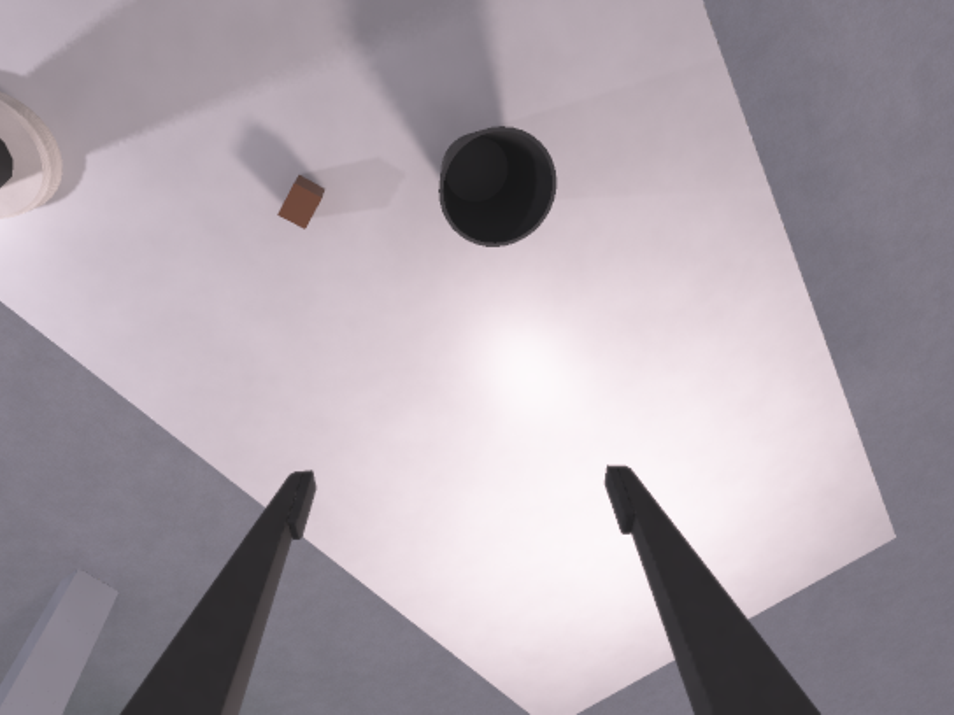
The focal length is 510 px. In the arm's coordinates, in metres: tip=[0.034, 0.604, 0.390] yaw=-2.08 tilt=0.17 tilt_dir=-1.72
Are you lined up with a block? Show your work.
Block: pixel (302, 202)
Spot straight below the gripper: (389, 183)
Error right in the image ≈ -0.068 m
Error up in the image ≈ -0.004 m
Image right, in the arm's axes = (cos(yaw), sin(yaw)) = (cos(-2.08), sin(-2.08)) = (-0.487, -0.873)
Image up, in the arm's axes = (-sin(yaw), cos(yaw)) = (0.873, -0.487)
Move = error right × image right + error up × image up = -0.068 × (-0.487, -0.873) + (-0.004) × (0.873, -0.487) = (0.030, 0.061) m
New position = tip + move = (0.034, 0.604) + (0.030, 0.061) = (0.064, 0.665) m
Distance to move = √(0.030² + 0.061²) = 0.068 m
Lined up (within 0.02 m)? 0.068 ≥ 0.02, so no
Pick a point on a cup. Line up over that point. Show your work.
Cup: pixel (497, 186)
Spot straight below the gripper: (389, 183)
Error right in the image ≈ 0.090 m
Error up in the image ≈ -0.007 m
Image right, in the arm's axes = (cos(yaw), sin(yaw)) = (cos(-2.08), sin(-2.08)) = (-0.487, -0.873)
Image up, in the arm's axes = (-sin(yaw), cos(yaw)) = (0.873, -0.487)
Move = error right × image right + error up × image up = 0.090 × (-0.487, -0.873) + (-0.007) × (0.873, -0.487) = (-0.050, -0.075) m
New position = tip + move = (0.034, 0.604) + (-0.050, -0.075) = (-0.016, 0.529) m
Distance to move = √((-0.050)² + (-0.075)²) = 0.090 m
Already lined up (within 0.02 m)? 0.090 ≥ 0.02, so no
